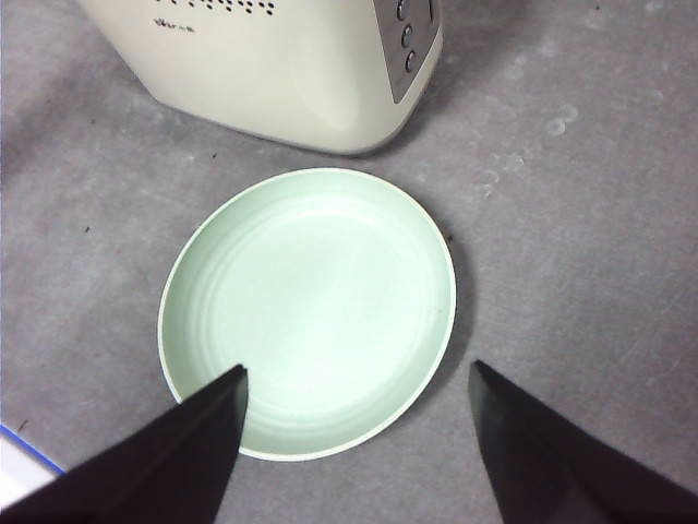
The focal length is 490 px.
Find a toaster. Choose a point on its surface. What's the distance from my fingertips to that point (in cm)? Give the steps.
Where the fingertips would meet: pixel (361, 378), depth ≈ 12.3 cm
Toaster: pixel (325, 75), depth ≈ 30.2 cm
Forward = object depth - fingertip depth = 30.2 - 12.3 = 17.9 cm
Right of the fingertips ≈ -2.1 cm
Down from the fingertips ≈ -14.3 cm
Straight-line distance = sqrt(forward^2 + right^2 + down^2) = sqrt(17.9^2 + (-2.1)^2 + (-14.3)^2) = 23.0 cm
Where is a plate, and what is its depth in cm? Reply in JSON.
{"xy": [316, 283], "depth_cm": 34.8}
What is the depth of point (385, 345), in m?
0.32
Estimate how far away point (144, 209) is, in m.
0.41
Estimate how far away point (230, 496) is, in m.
0.30
